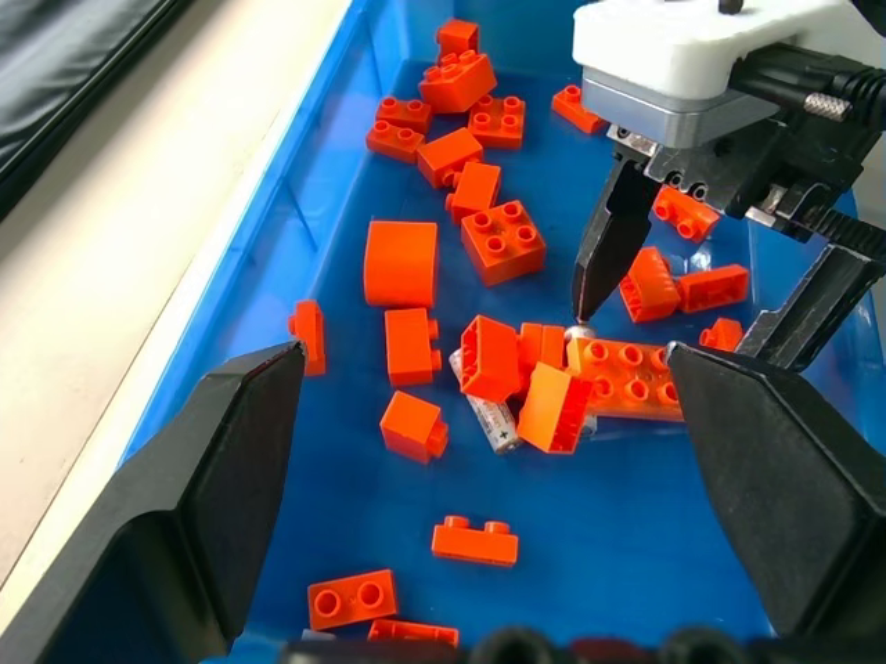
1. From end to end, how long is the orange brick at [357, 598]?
Approx. 0.027 m
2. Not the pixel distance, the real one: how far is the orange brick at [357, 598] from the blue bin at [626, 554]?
Approx. 0.093 m
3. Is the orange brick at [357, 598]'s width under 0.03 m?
Yes
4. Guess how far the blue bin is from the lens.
Approx. 0.190 m
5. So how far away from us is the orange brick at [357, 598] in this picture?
Approx. 0.172 m
